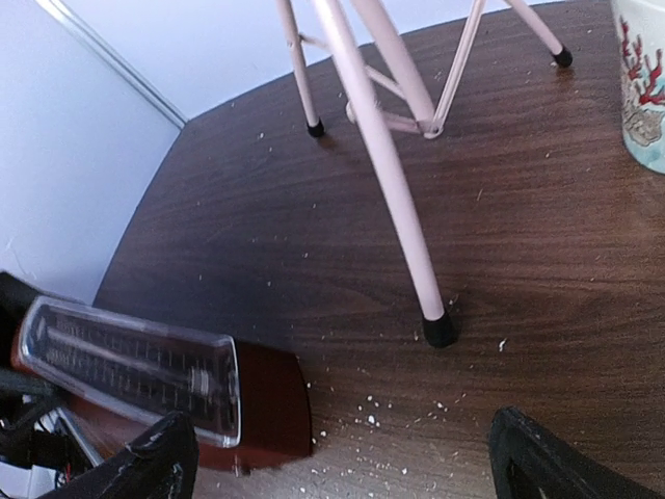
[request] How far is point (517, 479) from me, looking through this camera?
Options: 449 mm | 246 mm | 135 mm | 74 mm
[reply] 74 mm
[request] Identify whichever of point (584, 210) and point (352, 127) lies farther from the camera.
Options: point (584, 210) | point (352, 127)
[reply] point (352, 127)
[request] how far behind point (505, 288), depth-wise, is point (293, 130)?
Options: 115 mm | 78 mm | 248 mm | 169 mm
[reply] 248 mm
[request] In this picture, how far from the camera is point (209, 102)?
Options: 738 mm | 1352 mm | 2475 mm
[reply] 738 mm
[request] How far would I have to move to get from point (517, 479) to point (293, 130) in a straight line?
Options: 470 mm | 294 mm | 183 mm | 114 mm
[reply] 470 mm
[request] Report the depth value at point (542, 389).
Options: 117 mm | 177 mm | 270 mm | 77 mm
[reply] 177 mm
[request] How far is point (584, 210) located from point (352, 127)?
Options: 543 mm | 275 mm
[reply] 275 mm
